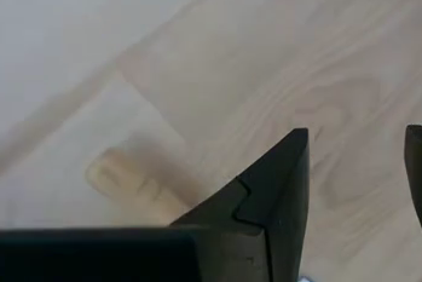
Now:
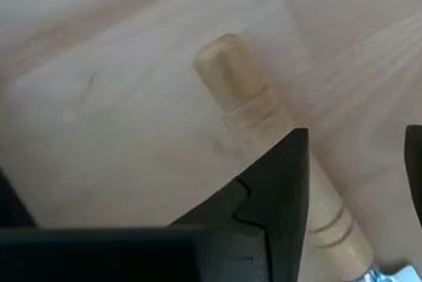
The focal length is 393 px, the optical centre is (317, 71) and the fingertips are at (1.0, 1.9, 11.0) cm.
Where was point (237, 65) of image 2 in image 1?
[117, 172]
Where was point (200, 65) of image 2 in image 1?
[90, 180]
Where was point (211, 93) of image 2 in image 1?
[106, 197]
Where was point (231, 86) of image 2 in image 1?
[118, 187]
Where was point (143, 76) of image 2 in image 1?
[49, 198]
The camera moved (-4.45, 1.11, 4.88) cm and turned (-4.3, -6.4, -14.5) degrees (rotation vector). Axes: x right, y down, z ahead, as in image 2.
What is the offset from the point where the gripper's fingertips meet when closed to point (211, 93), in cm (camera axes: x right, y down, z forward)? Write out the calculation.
Same point in image 1: (106, 197)
Lens distortion: small
Without the rotation = (106, 197) rotated by (4.3, 6.4, 14.5) degrees = (143, 112)
Disparity in x = 143 - 211 = -68 px
Pixels from centre = 143 - 317 = -174 px
Depth = (focal length × move right - pixels from centre × move ahead) / disparity = (393 × (-4.45) - (-174) × 4.88) / (-68) = (-1748.85 - (-849.12)) / (-68) = -899.73 / (-68) = 13.2 cm
Right of the camera = (x - centre x) × depth / focal length = (211 - 317) × 13.2 / 393 = -3.6 cm
Down from the camera = (y - centre y) × depth / focal length = (93 - 71) × 13.2 / 393 = 0.7 cm
Offset = (right, down, depth) - fingertips = (-3.6, 0.7, 13.2) - (1.0, 1.9, 11.0) = (-4.6, -1.2, 2.2) cm
Between the fingers? no
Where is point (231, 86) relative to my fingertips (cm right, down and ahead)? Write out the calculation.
Same point in image 1: (118, 187)
Lens distortion: small
Without the rotation = (118, 187) rotated by (4.3, 6.4, 14.5) degrees = (155, 106)
Disparity in x = 155 - 231 = -76 px
Pixels from centre = 155 - 317 = -162 px
Depth = (focal length × move right - pixels from centre × move ahead) / disparity = (393 × (-4.45) - (-162) × 4.88) / (-76) = (-1748.85 - (-790.56)) / (-76) = -958.29 / (-76) = 12.6 cm
Right of the camera = (x - centre x) × depth / focal length = (231 - 317) × 12.6 / 393 = -2.8 cm
Down from the camera = (y - centre y) × depth / focal length = (86 - 71) × 12.6 / 393 = 0.5 cm
Offset = (right, down, depth) - fingertips = (-2.8, 0.5, 12.6) - (1.0, 1.9, 11.0) = (-3.8, -1.4, 1.6) cm
Between the fingers? no
